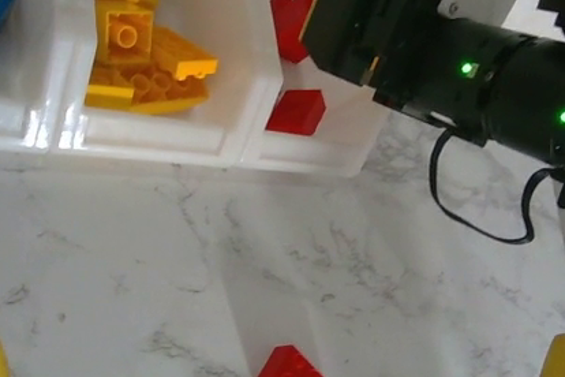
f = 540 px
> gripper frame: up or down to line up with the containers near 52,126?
Down.
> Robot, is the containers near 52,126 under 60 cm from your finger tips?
Yes.
